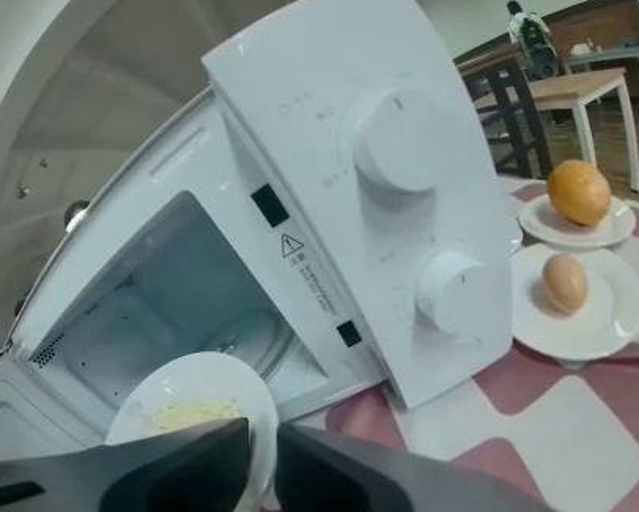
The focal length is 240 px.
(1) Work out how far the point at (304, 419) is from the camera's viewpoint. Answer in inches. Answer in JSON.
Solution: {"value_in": 7.5}
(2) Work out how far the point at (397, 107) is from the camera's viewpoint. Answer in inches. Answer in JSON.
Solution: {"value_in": 3.3}
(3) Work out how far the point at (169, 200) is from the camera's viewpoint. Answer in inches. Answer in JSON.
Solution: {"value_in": 4.6}
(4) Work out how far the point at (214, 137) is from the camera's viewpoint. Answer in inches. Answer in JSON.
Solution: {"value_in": 4.4}
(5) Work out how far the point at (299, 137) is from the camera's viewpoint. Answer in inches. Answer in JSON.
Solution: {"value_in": 3.7}
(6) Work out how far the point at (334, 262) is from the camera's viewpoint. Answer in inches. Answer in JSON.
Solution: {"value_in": 4.4}
